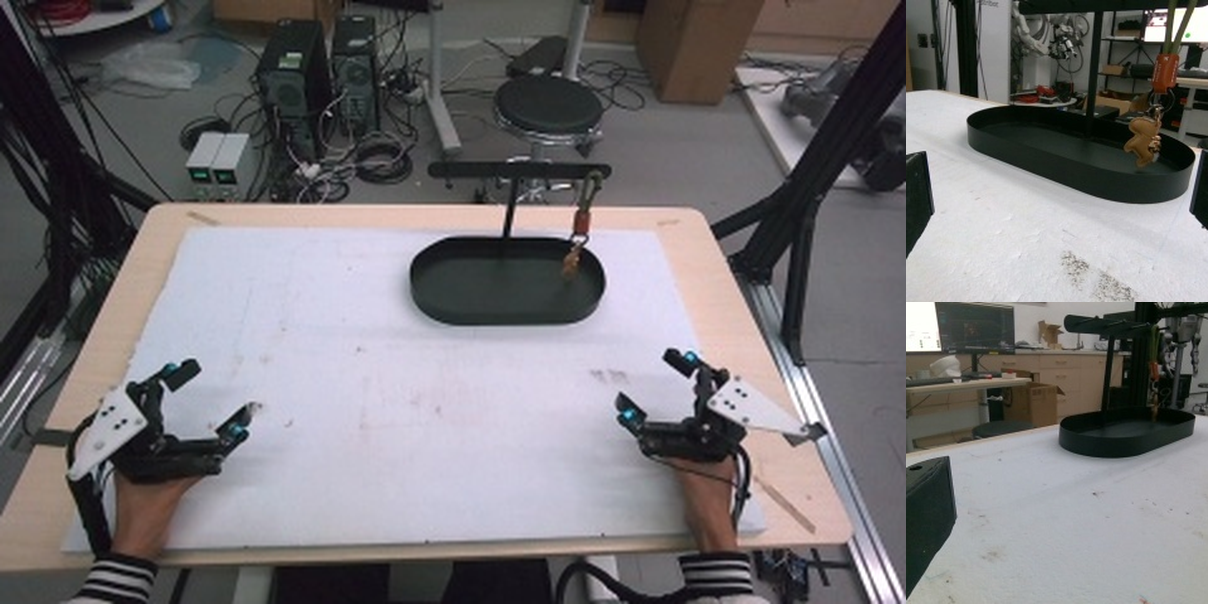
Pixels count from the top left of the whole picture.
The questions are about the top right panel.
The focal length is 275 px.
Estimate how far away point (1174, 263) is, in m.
0.176
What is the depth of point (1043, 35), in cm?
300.6
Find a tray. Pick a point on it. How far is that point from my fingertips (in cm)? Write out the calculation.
Where the fingertips would meet: at (1053, 166), depth ≈ 11.2 cm
Tray: at (1048, 165), depth ≈ 27.9 cm
Forward = object depth - fingertip depth = 27.9 - 11.2 = 16.7 cm
Right of the fingertips ≈ 0.9 cm
Down from the fingertips ≈ 0.9 cm
Straight-line distance = √(forward² + right² + down²) = √(16.7² + 0.9² + 0.9²) = 16.7 cm
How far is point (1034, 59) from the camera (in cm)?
318.7
